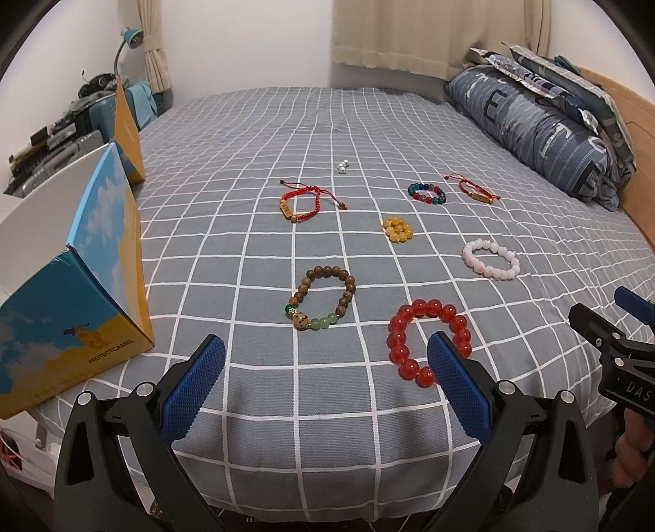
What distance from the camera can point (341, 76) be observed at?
0.947m

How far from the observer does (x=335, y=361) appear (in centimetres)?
16.9

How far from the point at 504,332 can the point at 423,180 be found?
29.6cm

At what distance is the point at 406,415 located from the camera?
5.44 inches

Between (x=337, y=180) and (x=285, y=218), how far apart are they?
0.411ft

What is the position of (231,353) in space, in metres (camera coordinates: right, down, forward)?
(-0.069, 0.062, 0.169)

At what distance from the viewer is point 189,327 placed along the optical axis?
0.588 ft

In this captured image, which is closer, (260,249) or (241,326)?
(241,326)

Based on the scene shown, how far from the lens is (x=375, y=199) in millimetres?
321

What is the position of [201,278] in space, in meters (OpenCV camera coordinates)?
(-0.117, 0.009, 0.217)

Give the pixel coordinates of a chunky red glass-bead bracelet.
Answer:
[428,339]

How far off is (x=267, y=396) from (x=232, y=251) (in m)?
0.149

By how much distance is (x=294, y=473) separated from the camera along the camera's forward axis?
11.4cm

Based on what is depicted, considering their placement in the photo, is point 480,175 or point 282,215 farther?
point 480,175

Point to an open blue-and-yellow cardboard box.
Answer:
(77, 295)

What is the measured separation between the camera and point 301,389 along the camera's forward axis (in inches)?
6.04

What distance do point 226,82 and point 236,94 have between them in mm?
135

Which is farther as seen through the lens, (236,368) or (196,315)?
(196,315)

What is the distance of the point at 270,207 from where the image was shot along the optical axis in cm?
30.1
